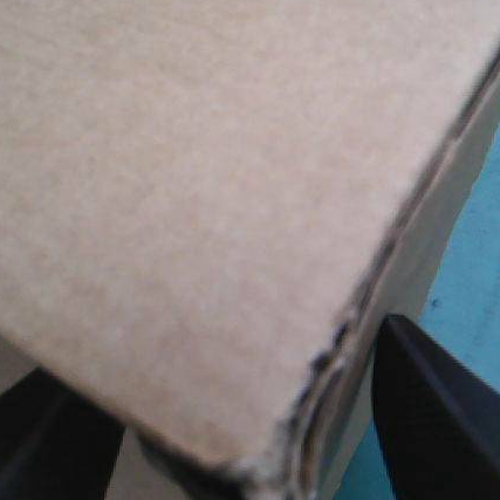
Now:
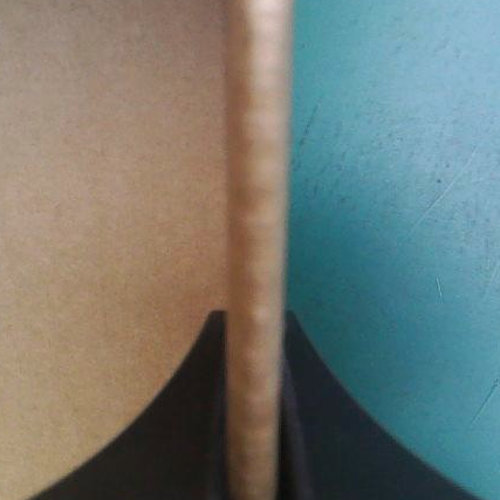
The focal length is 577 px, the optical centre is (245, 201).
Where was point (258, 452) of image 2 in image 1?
moved
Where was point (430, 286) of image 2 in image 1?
hidden
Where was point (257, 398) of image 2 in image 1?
moved
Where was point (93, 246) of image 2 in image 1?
out of view
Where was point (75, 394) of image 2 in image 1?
out of view
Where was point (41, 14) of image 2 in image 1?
out of view
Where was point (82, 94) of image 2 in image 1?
out of view
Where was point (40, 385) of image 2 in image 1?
out of view
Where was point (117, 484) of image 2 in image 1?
on the gripper
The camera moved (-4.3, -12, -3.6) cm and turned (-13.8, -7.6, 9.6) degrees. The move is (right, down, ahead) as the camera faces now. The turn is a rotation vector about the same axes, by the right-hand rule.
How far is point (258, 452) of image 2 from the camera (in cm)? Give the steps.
In image 1: it moved, so can't triangulate
Estimated depth ≈ 8.1 cm
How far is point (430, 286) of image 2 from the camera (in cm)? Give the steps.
In image 1: hidden, so can't triangulate
Estimated depth ≈ 30.5 cm
